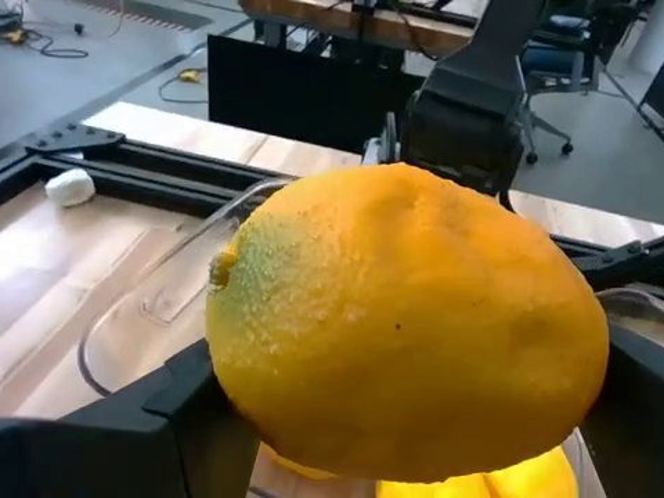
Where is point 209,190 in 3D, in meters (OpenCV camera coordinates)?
(-0.110, -0.053, 0.419)

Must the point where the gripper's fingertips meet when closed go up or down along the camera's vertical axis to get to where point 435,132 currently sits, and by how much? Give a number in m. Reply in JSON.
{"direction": "up", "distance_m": 0.103}

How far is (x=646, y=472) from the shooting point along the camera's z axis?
0.220 feet

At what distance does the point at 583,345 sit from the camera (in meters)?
0.069

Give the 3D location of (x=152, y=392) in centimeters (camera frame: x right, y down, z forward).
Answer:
(-2.6, 2.1, 6.8)

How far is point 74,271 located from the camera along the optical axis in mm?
348

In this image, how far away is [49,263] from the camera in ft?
1.152

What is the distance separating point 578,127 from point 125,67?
10.367 ft

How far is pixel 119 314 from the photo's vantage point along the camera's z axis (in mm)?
321

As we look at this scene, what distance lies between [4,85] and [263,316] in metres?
3.147

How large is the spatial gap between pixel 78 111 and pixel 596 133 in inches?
131.49

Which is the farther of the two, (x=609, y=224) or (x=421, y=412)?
(x=609, y=224)

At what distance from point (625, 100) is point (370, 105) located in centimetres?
380.2

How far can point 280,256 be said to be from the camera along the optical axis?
0.074 meters

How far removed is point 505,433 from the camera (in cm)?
6.7

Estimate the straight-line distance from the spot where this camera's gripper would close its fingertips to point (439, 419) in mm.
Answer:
42

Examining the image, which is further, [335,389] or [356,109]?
[356,109]

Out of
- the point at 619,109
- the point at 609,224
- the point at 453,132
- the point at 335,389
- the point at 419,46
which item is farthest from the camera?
the point at 619,109

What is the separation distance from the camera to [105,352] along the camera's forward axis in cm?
29.6

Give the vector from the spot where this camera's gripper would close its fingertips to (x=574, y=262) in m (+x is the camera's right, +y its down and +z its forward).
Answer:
(0.192, -0.009, 0.265)

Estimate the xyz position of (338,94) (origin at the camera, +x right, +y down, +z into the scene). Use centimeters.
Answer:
(2.1, -44.0, 128.4)

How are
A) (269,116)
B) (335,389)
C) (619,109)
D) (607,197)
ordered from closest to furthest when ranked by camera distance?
1. (335,389)
2. (269,116)
3. (607,197)
4. (619,109)

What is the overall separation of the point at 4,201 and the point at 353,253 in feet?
1.417

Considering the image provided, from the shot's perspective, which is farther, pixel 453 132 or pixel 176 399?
pixel 453 132

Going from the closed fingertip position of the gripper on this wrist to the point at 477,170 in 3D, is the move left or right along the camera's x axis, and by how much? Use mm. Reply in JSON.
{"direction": "right", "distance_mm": 85}

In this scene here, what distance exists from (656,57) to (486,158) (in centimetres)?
478.3

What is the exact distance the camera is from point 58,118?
2347 mm
